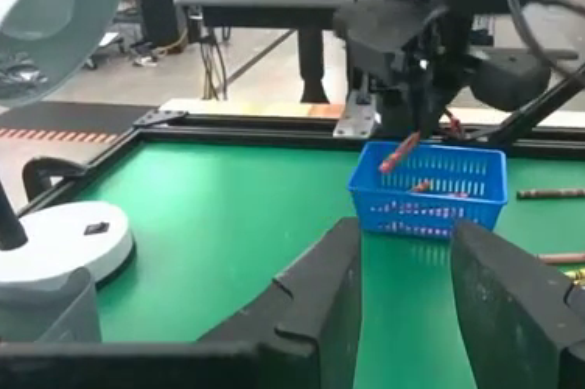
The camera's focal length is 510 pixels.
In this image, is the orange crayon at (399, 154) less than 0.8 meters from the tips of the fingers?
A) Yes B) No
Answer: A
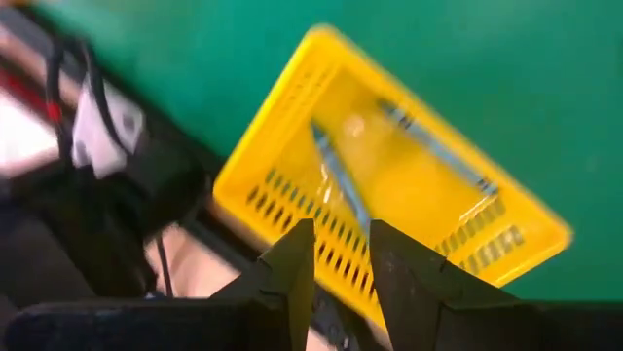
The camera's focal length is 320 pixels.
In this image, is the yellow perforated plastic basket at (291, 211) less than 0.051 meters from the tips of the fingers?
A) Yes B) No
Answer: B
